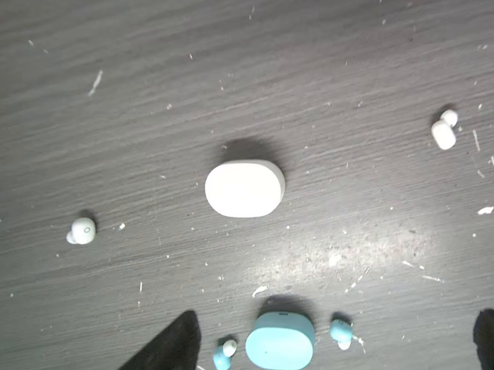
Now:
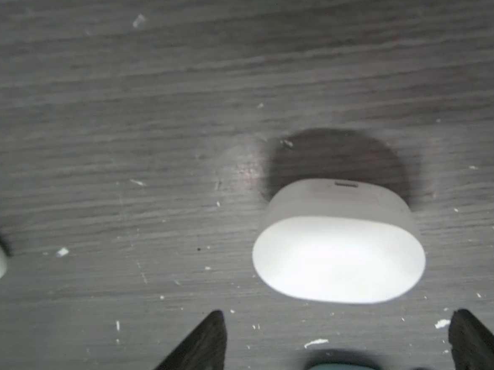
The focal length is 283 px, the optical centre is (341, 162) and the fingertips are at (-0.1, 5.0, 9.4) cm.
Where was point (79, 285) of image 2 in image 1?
[125, 251]
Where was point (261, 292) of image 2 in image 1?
[222, 244]
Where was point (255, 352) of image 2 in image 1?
[223, 306]
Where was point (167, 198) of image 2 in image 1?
[175, 184]
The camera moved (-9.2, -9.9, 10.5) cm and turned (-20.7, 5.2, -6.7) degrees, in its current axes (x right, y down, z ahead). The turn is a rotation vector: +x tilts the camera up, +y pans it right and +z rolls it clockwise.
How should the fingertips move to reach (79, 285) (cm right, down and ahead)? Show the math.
Match in image 1: (125, 251)
Lens distortion: small
With the camera's turn undone = (125, 251) rotated by (20.7, -5.2, 6.7) degrees = (86, 121)
Parallax in y = 121 - 285 = -164 px
Pixels from centre = 121 - 162 = -41 px
Depth = (focal length * move down - pixels from centre * move ahead) / parallax = (283 * (-9.9) - (-41) * 10.5) / (-164) = (-2801.7 - (-430.5)) / (-164) = -2371.2 / (-164) = 14.5 cm
Right of the camera: about -13.5 cm
Down from the camera: about 5.9 cm
Offset = (right, down, depth) - fingertips = (-13.5, 5.9, 14.5) - (-0.1, 5.0, 9.4) = (-13.4, 0.9, 5.1) cm
Between the fingers? no
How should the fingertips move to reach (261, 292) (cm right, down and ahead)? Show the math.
Match in image 1: (222, 244)
Lens distortion: small
With the camera's turn undone = (222, 244) rotated by (20.7, -5.2, 6.7) degrees = (191, 125)
Parallax in y = 125 - 292 = -167 px
Pixels from centre = 125 - 162 = -37 px
Depth = (focal length * move down - pixels from centre * move ahead) / parallax = (283 * (-9.9) - (-37) * 10.5) / (-167) = (-2801.7 - (-388.5)) / (-167) = -2413.2 / (-167) = 14.5 cm
Right of the camera: about -4.1 cm
Down from the camera: about 6.2 cm
Offset = (right, down, depth) - fingertips = (-4.1, 6.2, 14.5) - (-0.1, 5.0, 9.4) = (-4.0, 1.2, 5.1) cm
Between the fingers? no
